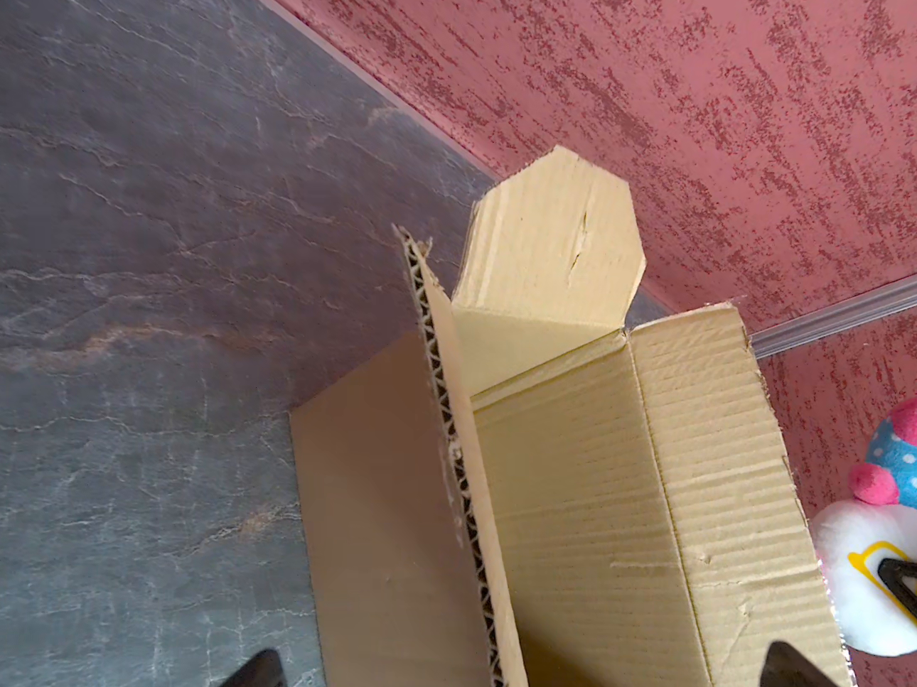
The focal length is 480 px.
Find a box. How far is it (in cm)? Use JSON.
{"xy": [564, 563], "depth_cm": 30.7}
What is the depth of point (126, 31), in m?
0.283
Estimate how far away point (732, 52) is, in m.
0.412
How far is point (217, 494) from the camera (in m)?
0.258
